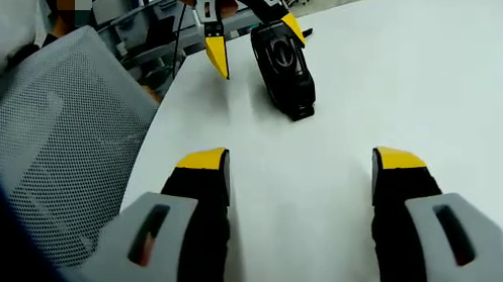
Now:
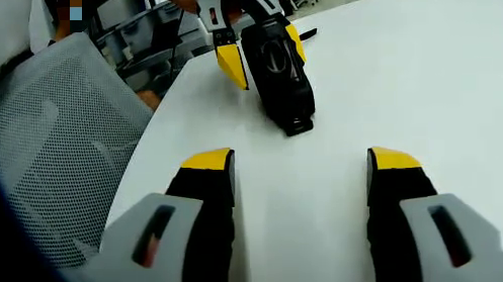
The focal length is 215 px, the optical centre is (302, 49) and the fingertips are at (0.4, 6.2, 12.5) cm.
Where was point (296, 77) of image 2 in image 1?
[300, 71]
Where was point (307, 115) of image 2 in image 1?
[310, 103]
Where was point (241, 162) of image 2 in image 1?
[236, 161]
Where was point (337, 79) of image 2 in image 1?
[334, 75]
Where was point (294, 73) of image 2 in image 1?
[298, 67]
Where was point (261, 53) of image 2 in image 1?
[271, 49]
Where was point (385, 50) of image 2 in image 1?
[377, 49]
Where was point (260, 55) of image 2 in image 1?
[270, 51]
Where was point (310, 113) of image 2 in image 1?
[312, 102]
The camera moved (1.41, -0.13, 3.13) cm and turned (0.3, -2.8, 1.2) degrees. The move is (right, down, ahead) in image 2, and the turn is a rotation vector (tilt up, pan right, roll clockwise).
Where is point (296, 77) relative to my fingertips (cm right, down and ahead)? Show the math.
Match in image 1: (300, 71)
Lens distortion: small
With the camera's turn undone = (300, 71) rotated by (-0.3, 2.8, -1.2) degrees = (311, 72)
Disparity in x = 311 - 296 = 15 px
Pixels from centre = 311 - 302 = 9 px
Depth = (focal length × move right - pixels from centre × move ahead) / disparity = (215 × 1.41 - 9 × 3.13) / 15 = (303.15 - 28.17) / 15 = 274.98 / 15 = 18.3 cm
Right of the camera = (x - centre x) × depth / focal length = (296 - 302) × 18.3 / 215 = -0.5 cm
Down from the camera = (y - centre y) × depth / focal length = (77 - 49) × 18.3 / 215 = 2.4 cm
Offset = (right, down, depth) - fingertips = (-0.5, 2.4, 18.3) - (0.4, 6.2, 12.5) = (-0.9, -3.8, 5.8) cm
Between the fingers? no
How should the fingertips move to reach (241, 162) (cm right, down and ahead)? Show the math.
Match in image 1: (236, 161)
Lens distortion: too large to triangulate
Depth by eye ≈ 15.1 cm
Right of the camera ≈ -4.9 cm
Down from the camera ≈ 9.1 cm
Offset = (right, down, depth) - fingertips = (-4.9, 9.1, 15.1) - (0.4, 6.2, 12.5) = (-5.3, 2.9, 2.6) cm
Between the fingers? no
